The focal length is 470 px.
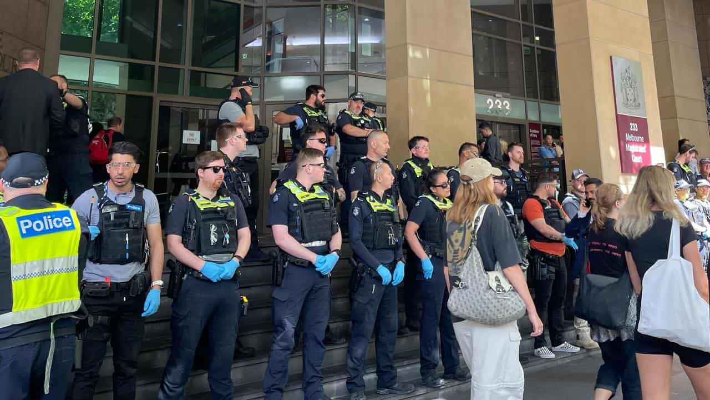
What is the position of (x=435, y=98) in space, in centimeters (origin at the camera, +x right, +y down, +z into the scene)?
(136, -172, 792)

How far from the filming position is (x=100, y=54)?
29.9 feet

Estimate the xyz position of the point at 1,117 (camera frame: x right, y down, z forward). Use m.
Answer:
(-3.57, -0.83, 4.72)

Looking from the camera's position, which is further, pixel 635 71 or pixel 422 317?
pixel 635 71

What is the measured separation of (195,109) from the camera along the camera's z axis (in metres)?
9.70

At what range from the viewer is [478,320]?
9.59 ft

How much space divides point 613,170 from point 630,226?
230 inches

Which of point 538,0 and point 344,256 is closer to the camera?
point 344,256

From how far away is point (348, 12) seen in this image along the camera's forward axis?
1078 cm

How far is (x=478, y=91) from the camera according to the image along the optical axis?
13016mm

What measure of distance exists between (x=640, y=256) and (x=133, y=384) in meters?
3.58

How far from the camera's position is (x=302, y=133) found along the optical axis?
6270 millimetres

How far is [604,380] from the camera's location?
3.36 metres

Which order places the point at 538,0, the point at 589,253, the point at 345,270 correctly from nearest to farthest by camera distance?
1. the point at 589,253
2. the point at 345,270
3. the point at 538,0

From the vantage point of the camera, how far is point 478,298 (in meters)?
2.92

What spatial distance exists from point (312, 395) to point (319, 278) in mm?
917

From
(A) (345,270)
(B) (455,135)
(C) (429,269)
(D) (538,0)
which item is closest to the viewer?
(C) (429,269)

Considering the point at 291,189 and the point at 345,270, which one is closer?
the point at 291,189

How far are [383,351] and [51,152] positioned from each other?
418 cm

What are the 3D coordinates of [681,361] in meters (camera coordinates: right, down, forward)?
(1.92, 0.95, 2.75)

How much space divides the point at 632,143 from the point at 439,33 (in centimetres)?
402

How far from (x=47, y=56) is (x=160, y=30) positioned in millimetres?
2156

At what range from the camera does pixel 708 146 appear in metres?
13.1
